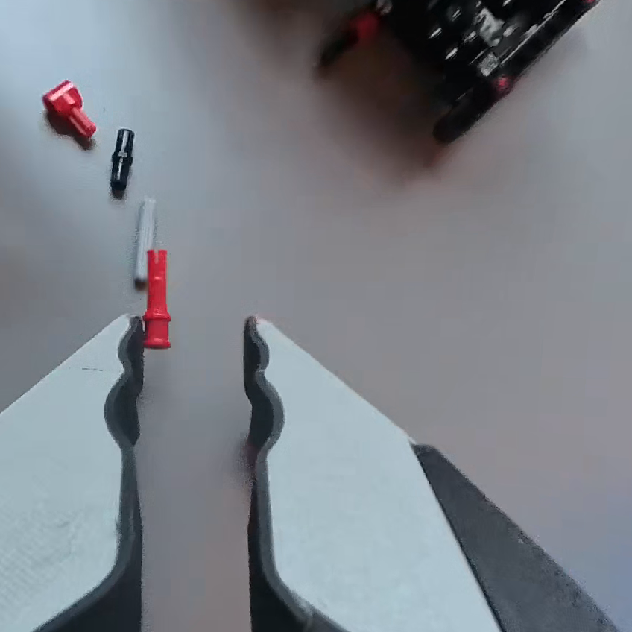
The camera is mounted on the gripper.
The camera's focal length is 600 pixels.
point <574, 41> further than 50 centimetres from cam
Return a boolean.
False
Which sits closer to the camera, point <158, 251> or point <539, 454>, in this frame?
point <158, 251>
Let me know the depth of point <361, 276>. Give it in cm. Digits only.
19.0
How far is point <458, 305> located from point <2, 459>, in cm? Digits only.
15.1
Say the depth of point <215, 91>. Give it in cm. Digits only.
18.6
